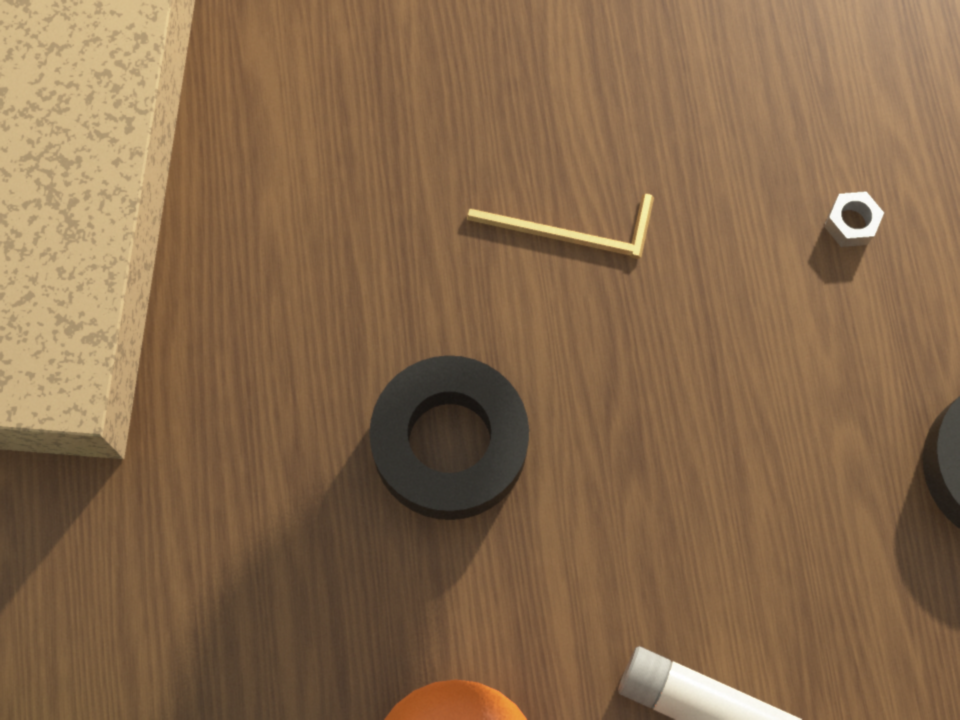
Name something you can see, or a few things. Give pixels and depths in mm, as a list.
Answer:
- hex key [576,236]: 598 mm

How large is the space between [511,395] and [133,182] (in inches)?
6.59

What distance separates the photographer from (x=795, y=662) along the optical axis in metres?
0.554

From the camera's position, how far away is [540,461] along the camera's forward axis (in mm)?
575

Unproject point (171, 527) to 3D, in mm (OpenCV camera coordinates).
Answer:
(-119, 65, 566)

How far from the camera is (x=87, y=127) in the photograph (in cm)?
57.4

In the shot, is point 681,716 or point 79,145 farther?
point 79,145

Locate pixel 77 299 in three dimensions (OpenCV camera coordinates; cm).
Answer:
(-15.2, -2.3, 55.3)

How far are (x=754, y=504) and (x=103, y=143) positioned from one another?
0.290m

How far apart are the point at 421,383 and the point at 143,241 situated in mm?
123

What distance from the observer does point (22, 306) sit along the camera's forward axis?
1.811ft

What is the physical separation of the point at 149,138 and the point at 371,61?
10.6 centimetres

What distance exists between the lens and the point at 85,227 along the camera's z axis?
562 mm

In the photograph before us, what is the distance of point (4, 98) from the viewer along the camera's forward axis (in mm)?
577

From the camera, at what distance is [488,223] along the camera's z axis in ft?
1.974

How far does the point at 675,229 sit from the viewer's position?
60.5 cm

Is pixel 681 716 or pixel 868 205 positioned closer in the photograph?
pixel 681 716
